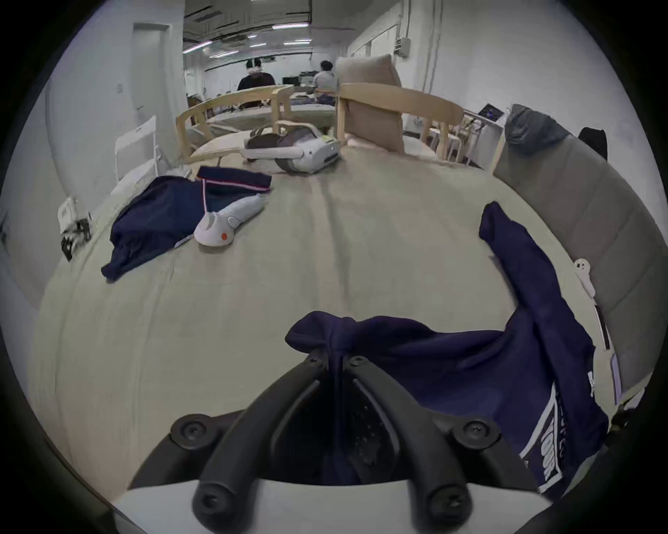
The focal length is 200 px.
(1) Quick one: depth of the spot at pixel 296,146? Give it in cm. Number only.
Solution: 40.3
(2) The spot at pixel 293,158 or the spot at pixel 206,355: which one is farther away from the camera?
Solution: spot at pixel 293,158
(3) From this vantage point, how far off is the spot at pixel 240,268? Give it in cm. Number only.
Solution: 25.0
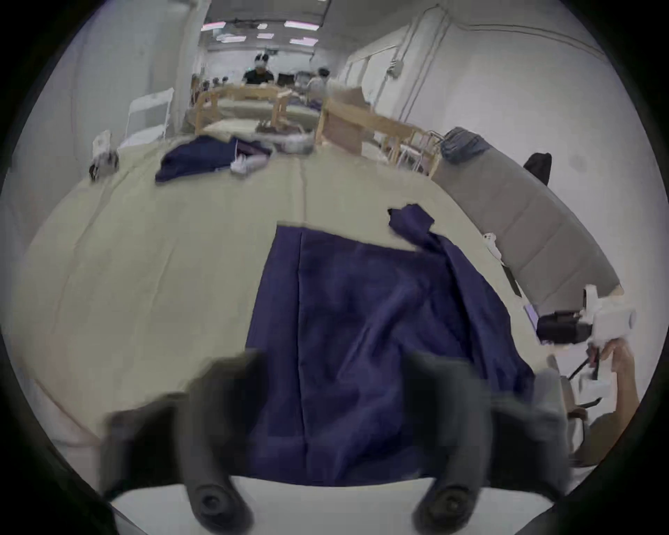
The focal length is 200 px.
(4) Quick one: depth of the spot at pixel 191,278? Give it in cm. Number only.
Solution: 29.1
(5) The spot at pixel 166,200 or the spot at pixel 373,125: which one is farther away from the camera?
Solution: spot at pixel 373,125
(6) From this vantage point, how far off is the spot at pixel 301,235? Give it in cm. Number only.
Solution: 41.9
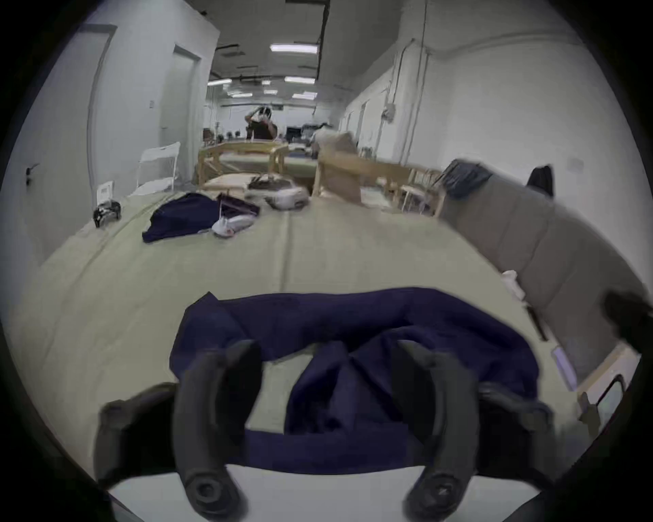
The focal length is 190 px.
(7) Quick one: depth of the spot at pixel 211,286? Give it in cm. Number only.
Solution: 30.4
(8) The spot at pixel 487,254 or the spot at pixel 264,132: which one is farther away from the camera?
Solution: spot at pixel 264,132
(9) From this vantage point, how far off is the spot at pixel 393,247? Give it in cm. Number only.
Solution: 51.9
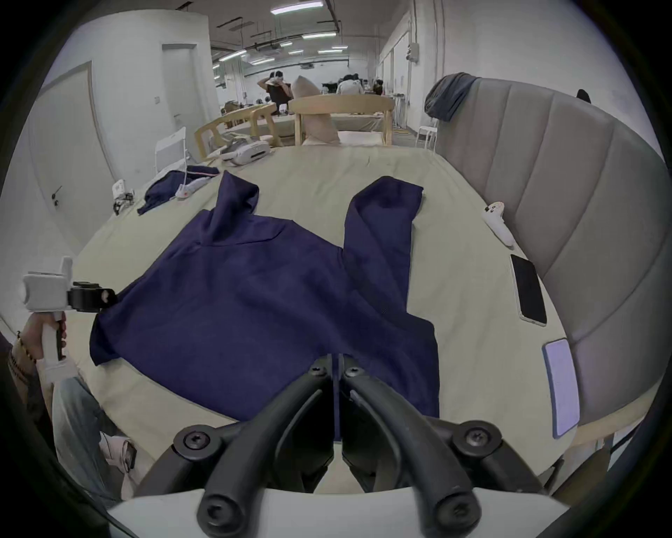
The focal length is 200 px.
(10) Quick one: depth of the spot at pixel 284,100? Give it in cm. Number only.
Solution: 226.7
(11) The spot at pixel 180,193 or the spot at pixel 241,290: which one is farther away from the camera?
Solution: spot at pixel 180,193
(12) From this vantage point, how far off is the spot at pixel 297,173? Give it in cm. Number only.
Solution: 56.8
